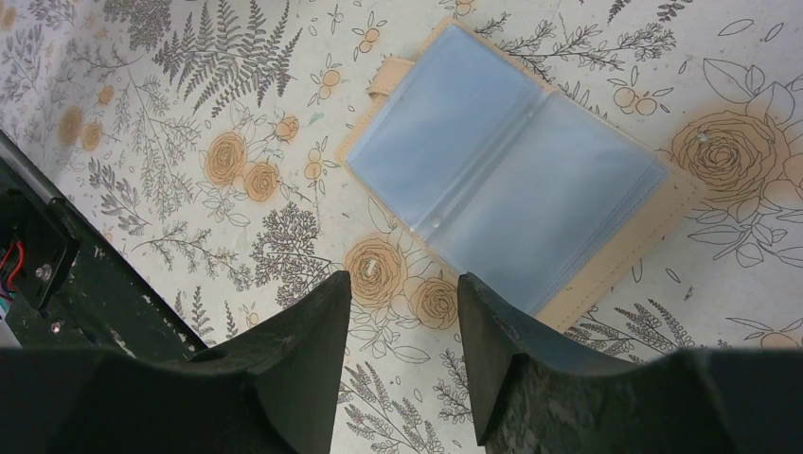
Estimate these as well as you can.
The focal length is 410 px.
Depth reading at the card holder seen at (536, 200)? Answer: 19.4cm
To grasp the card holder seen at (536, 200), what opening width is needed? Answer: 10.0cm
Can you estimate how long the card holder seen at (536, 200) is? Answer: 16.3cm
